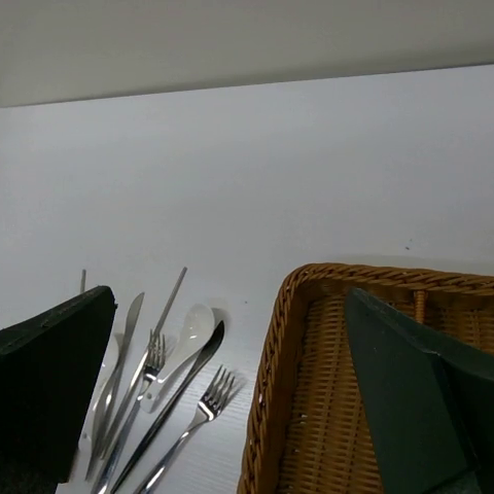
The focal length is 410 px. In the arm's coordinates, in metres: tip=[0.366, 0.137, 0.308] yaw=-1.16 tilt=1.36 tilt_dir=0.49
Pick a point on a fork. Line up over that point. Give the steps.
Fork: at (214, 400)
Where the gripper would land: (337, 391)
Error right in the image ≈ -0.130 m
Error up in the image ≈ -0.005 m
Image right, in the arm's axes = (cos(yaw), sin(yaw)) = (cos(-1.16), sin(-1.16)) = (0.399, -0.917)
Image up, in the arm's axes = (-sin(yaw), cos(yaw)) = (0.917, 0.399)
Move = error right × image right + error up × image up = -0.130 × (0.399, -0.917) + (-0.005) × (0.917, 0.399) = (-0.056, 0.117) m
Target = tip + move = (0.366, 0.137) + (-0.056, 0.117) = (0.310, 0.254) m
Distance to move = √((-0.056)² + 0.117²) = 0.130 m
Lined up already (within 0.02 m)? 0.130 ≥ 0.02, so no
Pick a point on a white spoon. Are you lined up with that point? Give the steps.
White spoon: at (198, 329)
Where the gripper would land: (337, 391)
Error right in the image ≈ -0.146 m
Error up in the image ≈ 0.070 m
Image right, in the arm's axes = (cos(yaw), sin(yaw)) = (cos(-1.16), sin(-1.16)) = (0.399, -0.917)
Image up, in the arm's axes = (-sin(yaw), cos(yaw)) = (0.917, 0.399)
Move = error right × image right + error up × image up = -0.146 × (0.399, -0.917) + 0.070 × (0.917, 0.399) = (0.006, 0.162) m
Target = tip + move = (0.366, 0.137) + (0.006, 0.162) = (0.372, 0.299) m
Distance to move = √(0.006² + 0.162²) = 0.162 m
Lined up (within 0.02 m)? 0.162 ≥ 0.02, so no
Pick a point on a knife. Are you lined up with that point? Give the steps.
Knife: at (211, 345)
Where the gripper would land: (337, 391)
Error right in the image ≈ -0.135 m
Error up in the image ≈ 0.055 m
Image right, in the arm's axes = (cos(yaw), sin(yaw)) = (cos(-1.16), sin(-1.16)) = (0.399, -0.917)
Image up, in the arm's axes = (-sin(yaw), cos(yaw)) = (0.917, 0.399)
Move = error right × image right + error up × image up = -0.135 × (0.399, -0.917) + 0.055 × (0.917, 0.399) = (-0.003, 0.146) m
Target = tip + move = (0.366, 0.137) + (-0.003, 0.146) = (0.363, 0.283) m
Distance to move = √((-0.003)² + 0.146²) = 0.146 m
Lined up (within 0.02 m)? 0.146 ≥ 0.02, so no
